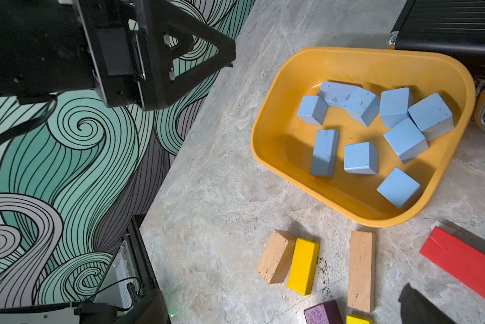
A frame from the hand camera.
Euclidean distance to the blue block near (x=399, y=187) from fingertips: 0.19 meters
range to the matte pale-blue brick near (x=361, y=157) from gripper tips: 0.21 meters
the yellow plastic bin near (x=380, y=69) target offset from the fingertips: right by 0.12 meters, up by 0.06 meters, forward by 0.24 meters
fingertip-to-close yellow block near (x=305, y=257) distance: 0.21 meters
